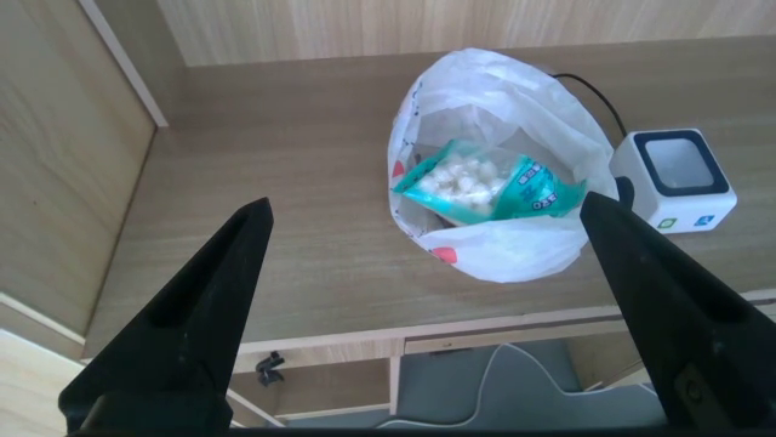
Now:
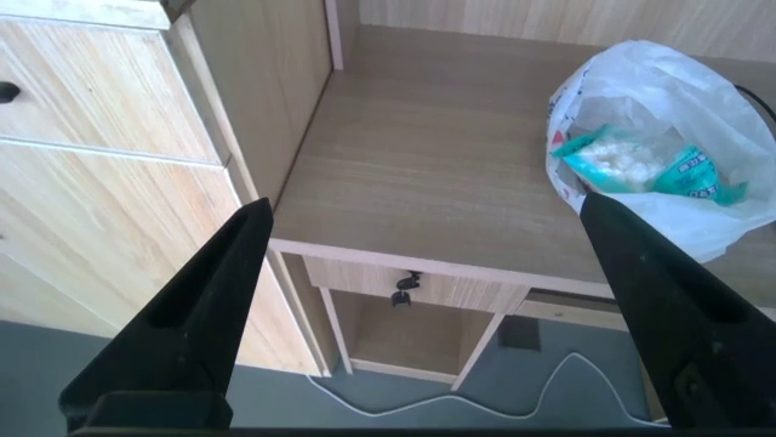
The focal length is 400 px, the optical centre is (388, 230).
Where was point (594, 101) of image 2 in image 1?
[440, 114]
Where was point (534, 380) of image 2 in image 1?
[469, 382]
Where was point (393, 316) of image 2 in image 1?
hidden
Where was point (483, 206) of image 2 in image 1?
[334, 260]
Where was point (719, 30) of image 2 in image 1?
[548, 21]
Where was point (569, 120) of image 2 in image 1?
[409, 146]
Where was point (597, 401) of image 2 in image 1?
[531, 386]
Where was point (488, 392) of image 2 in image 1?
[425, 408]
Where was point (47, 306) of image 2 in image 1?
out of view
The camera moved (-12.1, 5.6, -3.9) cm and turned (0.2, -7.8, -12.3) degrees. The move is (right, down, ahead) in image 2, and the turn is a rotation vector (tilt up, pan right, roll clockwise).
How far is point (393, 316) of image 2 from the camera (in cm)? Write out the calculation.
Same point in image 1: hidden, so can't triangulate
Depth by eye ≈ 100.1 cm
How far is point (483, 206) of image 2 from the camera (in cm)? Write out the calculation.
Same point in image 1: (334, 260)
Lens distortion: small
Corrected for the turn = (334, 260) rotated by (-0.2, 7.8, 12.3) degrees = (383, 255)
Disparity in x = 383 - 483 = -100 px
Pixels from centre = 383 - 388 = -5 px
Depth = (focal length × move right - pixels from centre × move ahead) / disparity = (400 × (-12.1) - (-5) × (-3.9)) / (-100) = (-4840 - 19.5) / (-100) = -4859.5 / (-100) = 48.6 cm
